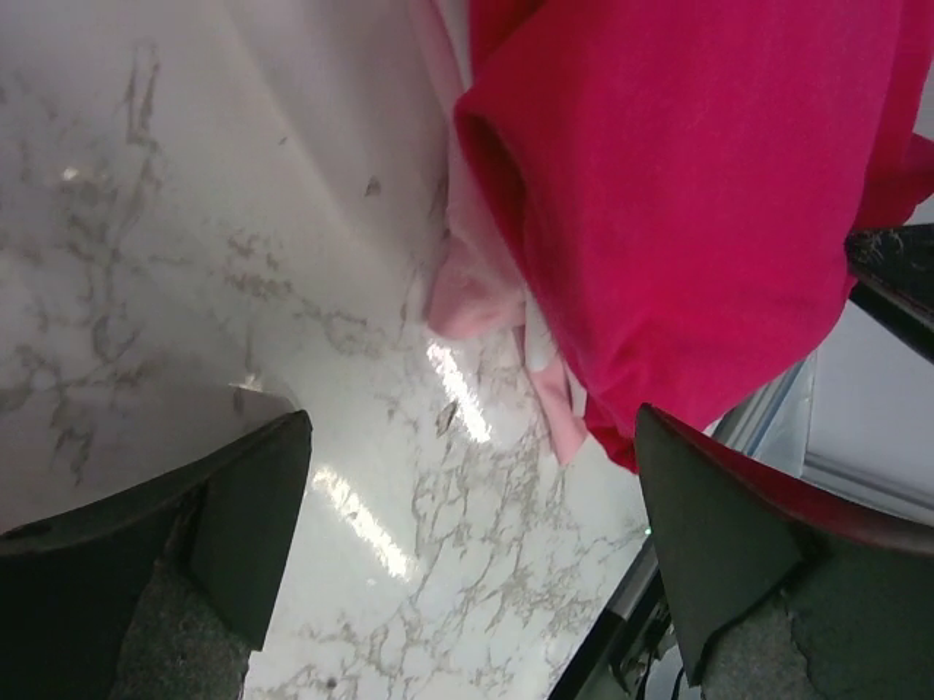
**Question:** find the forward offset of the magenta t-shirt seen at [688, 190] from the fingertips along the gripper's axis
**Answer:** Looks like 0.052 metres.

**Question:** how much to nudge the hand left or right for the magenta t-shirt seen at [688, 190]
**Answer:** For the magenta t-shirt seen at [688, 190]: 0.060 metres right.

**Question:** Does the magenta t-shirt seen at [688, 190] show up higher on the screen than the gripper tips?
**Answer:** Yes.

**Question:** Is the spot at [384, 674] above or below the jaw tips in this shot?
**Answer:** The spot at [384, 674] appears below the jaw tips in the shot.

